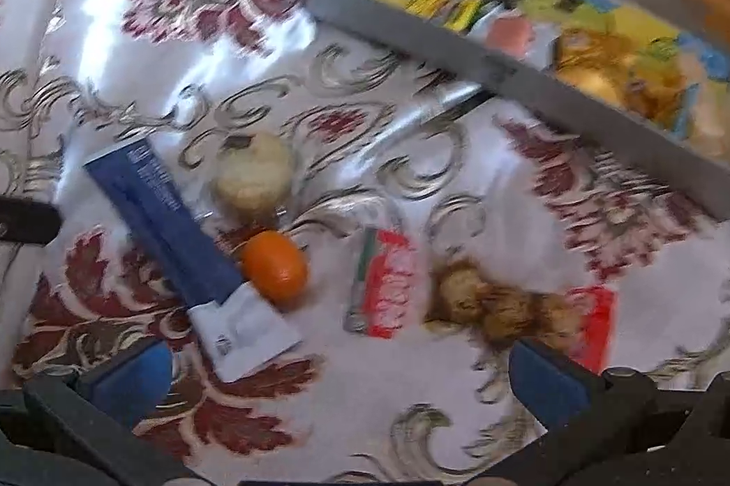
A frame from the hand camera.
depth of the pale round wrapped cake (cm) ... 28.6
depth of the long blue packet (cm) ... 27.4
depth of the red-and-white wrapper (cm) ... 27.6
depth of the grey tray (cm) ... 30.8
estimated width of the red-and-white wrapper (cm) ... 3.2
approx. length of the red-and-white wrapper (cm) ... 6.0
